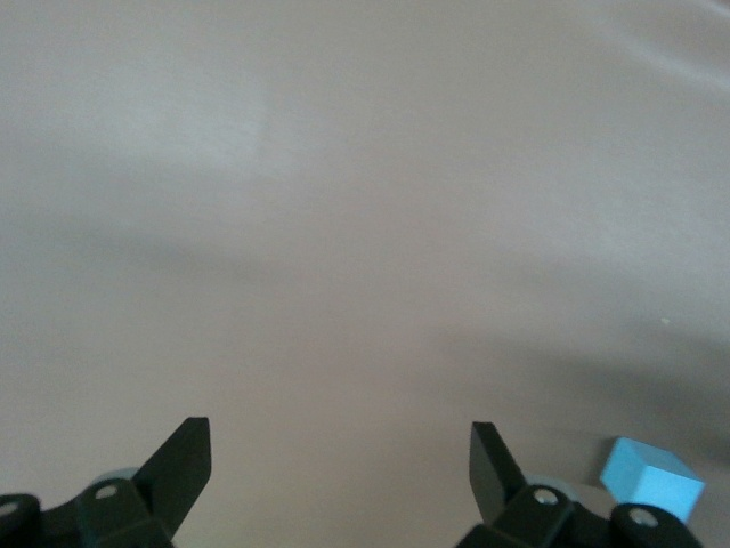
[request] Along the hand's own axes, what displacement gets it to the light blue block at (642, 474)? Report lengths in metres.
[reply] Right: 0.297 m, down: 0.167 m, forward: 0.281 m.
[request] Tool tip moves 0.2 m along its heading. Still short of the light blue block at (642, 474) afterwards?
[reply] Yes.
